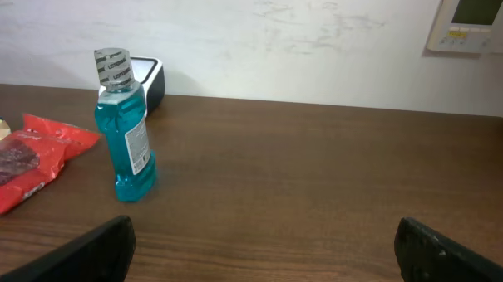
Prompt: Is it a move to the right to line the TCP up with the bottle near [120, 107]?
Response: Nope

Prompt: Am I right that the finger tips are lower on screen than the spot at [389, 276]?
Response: Nope.

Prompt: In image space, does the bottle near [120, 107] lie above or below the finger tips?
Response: In the image, the bottle near [120, 107] is above the finger tips.

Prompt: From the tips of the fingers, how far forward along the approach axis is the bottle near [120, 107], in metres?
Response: The bottle near [120, 107]: 0.184 m.

